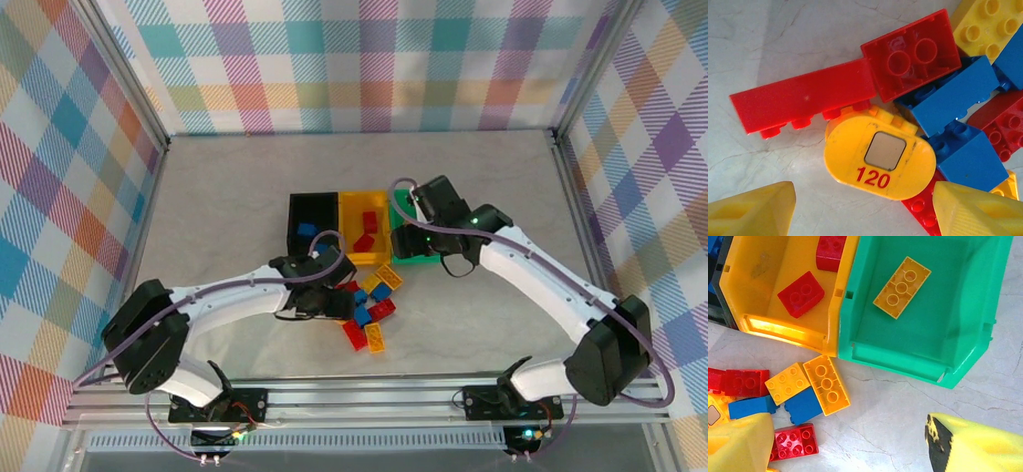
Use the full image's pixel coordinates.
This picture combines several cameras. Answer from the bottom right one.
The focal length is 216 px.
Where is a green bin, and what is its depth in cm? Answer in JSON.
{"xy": [946, 293], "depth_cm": 24.6}
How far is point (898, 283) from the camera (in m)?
0.232
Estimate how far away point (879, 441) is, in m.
0.248
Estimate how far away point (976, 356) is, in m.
0.173
